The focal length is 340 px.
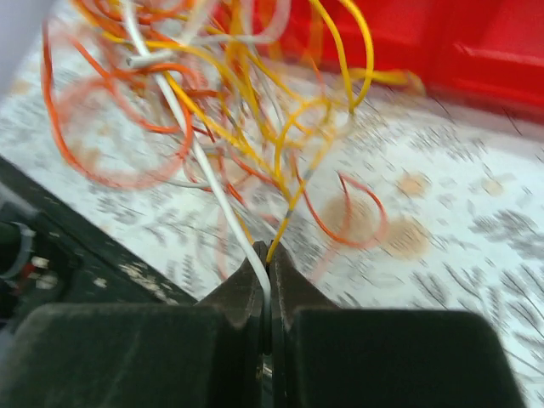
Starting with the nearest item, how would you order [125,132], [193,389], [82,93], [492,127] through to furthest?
[193,389], [492,127], [125,132], [82,93]

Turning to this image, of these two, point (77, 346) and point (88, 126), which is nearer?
point (77, 346)

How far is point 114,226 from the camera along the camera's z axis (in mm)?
346

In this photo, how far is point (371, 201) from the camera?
0.242 meters

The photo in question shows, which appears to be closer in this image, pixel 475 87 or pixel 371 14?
pixel 475 87

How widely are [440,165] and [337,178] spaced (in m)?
0.073

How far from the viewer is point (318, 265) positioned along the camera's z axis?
245 mm

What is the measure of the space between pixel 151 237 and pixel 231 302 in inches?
10.27

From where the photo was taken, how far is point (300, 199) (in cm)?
26.6

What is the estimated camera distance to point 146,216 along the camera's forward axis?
331 mm

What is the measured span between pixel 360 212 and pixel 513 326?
0.368ft

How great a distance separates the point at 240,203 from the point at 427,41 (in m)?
0.180

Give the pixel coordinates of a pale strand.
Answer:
(208, 170)

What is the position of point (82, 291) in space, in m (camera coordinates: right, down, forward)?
(-0.199, 0.087, 0.346)

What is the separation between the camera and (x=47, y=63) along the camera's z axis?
0.512 m

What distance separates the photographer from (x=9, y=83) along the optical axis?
0.551 meters

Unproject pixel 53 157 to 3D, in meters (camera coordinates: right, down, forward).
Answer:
(-0.285, -0.065, 0.431)

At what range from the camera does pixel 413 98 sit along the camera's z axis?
25.0 centimetres
